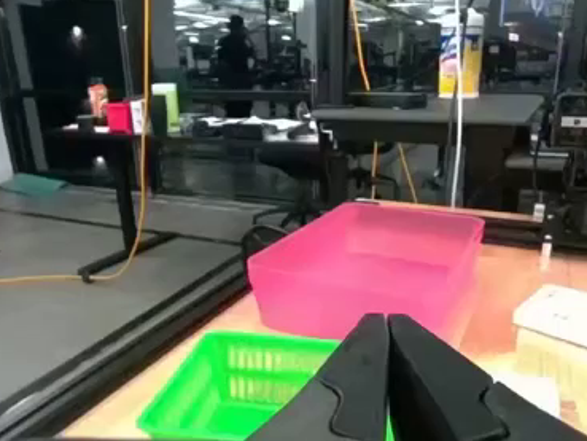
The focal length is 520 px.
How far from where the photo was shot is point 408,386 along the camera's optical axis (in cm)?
8.0

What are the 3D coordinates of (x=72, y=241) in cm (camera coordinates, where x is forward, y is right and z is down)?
(337.0, -140.7, 13.7)

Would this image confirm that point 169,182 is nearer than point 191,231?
No

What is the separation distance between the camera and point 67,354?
6.824ft

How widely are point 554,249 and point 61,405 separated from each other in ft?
2.048

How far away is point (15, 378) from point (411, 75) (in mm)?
2342

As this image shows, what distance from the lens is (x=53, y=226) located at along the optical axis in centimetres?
367.8

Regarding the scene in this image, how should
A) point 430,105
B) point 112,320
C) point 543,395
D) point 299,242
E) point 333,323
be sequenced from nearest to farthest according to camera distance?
point 543,395 < point 333,323 < point 299,242 < point 430,105 < point 112,320

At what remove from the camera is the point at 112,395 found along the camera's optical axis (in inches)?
15.77

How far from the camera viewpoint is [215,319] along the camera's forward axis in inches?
20.72

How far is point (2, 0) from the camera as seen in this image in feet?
14.231

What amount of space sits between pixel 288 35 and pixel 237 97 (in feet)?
1.755

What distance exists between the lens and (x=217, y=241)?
10.804 feet

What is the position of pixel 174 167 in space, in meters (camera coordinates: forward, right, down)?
(4.164, -0.934, -0.409)

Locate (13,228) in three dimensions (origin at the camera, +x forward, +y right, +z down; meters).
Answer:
(3.653, -1.922, 0.060)

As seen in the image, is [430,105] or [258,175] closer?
[430,105]

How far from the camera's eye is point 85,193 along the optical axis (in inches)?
178.96

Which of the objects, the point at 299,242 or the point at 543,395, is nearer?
the point at 543,395

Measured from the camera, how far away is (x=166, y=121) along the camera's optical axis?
238.0cm

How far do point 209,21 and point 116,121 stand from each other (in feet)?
4.863

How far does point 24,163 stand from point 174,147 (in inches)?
111.19

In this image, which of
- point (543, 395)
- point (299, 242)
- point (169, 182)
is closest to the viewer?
point (543, 395)

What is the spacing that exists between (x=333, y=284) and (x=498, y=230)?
1.299ft
